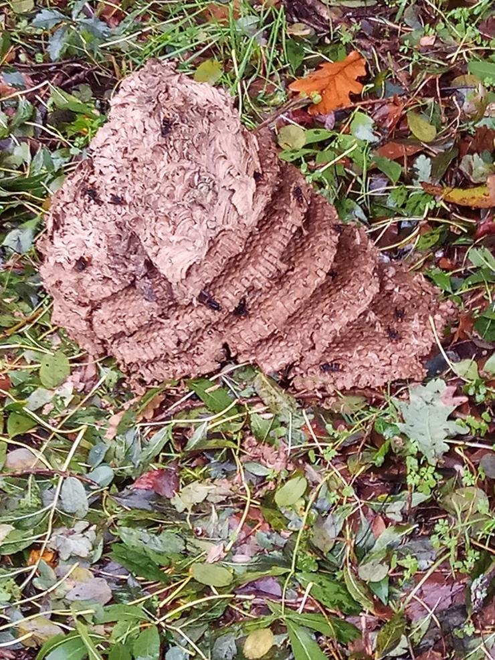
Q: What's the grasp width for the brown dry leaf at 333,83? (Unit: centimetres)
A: 4.6 centimetres
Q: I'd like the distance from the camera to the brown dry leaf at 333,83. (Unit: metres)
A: 1.058 metres
